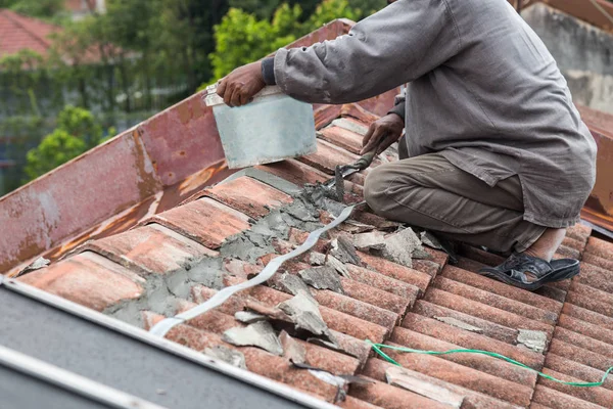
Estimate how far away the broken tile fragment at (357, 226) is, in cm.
323.4
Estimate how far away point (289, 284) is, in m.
2.535
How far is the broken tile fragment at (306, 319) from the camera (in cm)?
229.5
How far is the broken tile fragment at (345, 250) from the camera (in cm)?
293.4
